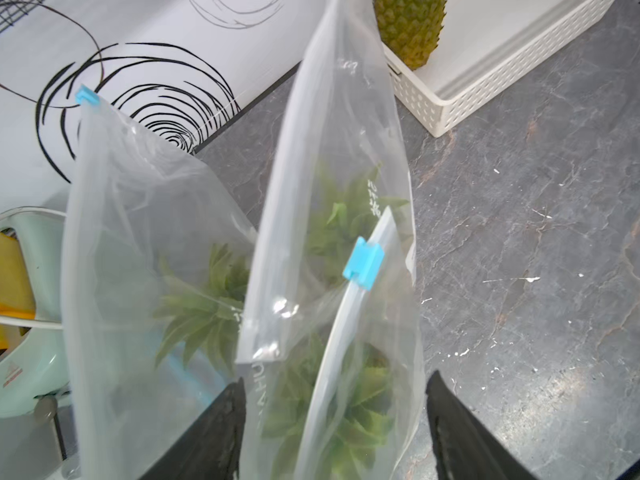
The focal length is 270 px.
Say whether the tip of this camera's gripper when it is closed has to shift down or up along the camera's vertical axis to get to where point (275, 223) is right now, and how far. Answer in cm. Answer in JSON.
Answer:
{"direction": "up", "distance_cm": 5.7}

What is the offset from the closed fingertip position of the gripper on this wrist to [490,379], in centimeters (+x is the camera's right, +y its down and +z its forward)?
(20.4, 10.9, 22.1)

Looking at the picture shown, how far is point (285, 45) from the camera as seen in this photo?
0.522 meters

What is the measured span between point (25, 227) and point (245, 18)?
42.1cm

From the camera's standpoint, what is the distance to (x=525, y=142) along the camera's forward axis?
0.381 metres

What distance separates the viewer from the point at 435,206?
0.390 metres

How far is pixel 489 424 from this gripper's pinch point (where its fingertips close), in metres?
0.325

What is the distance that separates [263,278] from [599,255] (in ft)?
1.428

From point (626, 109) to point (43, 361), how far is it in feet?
2.542

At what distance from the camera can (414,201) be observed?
1.312 ft

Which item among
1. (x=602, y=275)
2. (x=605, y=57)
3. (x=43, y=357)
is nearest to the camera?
(x=43, y=357)

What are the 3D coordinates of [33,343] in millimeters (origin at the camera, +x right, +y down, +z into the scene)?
(-296, 100, 292)

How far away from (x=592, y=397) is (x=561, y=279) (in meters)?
0.126

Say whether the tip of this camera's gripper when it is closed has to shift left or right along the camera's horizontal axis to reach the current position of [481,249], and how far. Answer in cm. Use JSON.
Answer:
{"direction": "right", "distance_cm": 21.7}

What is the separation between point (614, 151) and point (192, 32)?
636 mm

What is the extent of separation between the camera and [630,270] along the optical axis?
1.010 ft

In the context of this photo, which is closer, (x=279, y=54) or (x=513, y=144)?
(x=513, y=144)

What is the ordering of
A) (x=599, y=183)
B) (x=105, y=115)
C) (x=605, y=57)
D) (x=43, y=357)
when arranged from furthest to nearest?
(x=605, y=57) → (x=599, y=183) → (x=43, y=357) → (x=105, y=115)

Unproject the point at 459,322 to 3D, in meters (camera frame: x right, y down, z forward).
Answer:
(0.184, 0.101, 0.341)

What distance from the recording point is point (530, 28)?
423 millimetres

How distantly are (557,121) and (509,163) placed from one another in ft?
0.304

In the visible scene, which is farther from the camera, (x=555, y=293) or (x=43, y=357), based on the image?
(x=555, y=293)

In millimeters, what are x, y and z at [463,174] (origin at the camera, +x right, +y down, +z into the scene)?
(216, -92, 392)

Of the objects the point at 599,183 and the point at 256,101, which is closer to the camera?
the point at 599,183

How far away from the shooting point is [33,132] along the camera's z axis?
1.335 feet

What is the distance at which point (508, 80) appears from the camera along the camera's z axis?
38.9 centimetres

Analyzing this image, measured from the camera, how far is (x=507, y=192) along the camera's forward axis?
1.211 feet
